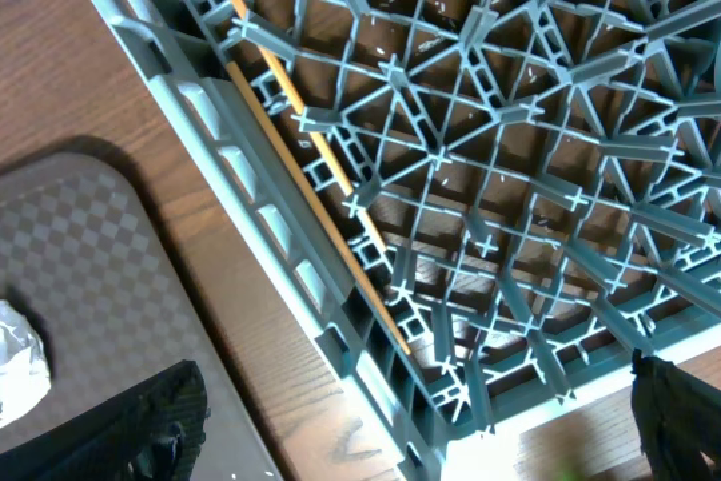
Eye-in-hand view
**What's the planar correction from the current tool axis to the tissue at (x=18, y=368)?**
Left: 31 cm, then down: 16 cm.

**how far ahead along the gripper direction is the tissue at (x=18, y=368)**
Around 19 cm.

